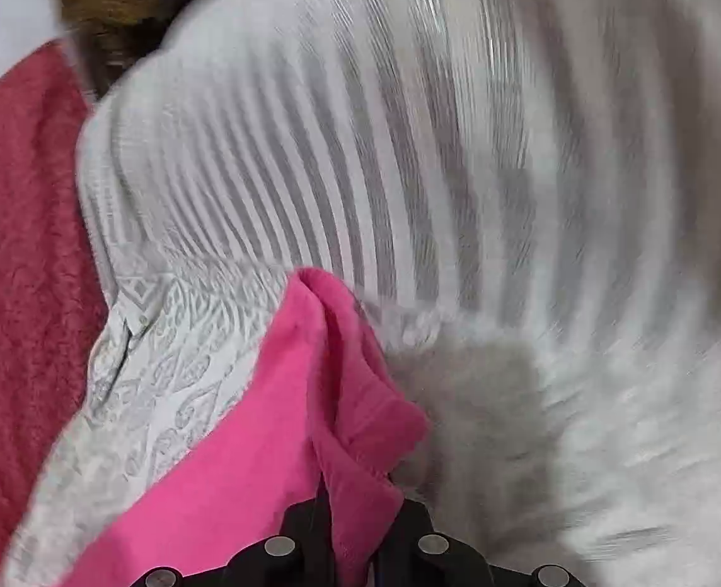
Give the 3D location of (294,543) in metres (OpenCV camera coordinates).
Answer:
(-0.014, 0.052, 0.069)

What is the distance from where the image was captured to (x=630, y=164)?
0.086m

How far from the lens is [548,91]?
90 mm

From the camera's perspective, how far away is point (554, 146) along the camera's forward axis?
100 millimetres

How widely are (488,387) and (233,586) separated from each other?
0.421ft

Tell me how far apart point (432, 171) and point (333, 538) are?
0.397 ft

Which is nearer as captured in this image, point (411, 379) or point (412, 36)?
point (412, 36)

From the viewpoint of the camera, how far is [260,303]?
0.292 m

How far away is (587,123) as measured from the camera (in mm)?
88

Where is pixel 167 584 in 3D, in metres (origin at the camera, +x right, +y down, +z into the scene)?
(-0.039, 0.055, 0.053)

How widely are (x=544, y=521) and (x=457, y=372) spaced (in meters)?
0.077

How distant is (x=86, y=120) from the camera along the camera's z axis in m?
0.407

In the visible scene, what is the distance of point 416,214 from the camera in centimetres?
15.4

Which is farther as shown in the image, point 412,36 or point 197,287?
point 197,287

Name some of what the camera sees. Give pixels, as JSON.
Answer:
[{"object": "bright pink fabric pants", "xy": [241, 482]}]

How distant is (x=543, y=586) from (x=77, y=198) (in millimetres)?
575

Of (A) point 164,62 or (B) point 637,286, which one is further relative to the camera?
(A) point 164,62

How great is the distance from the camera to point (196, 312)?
0.380m
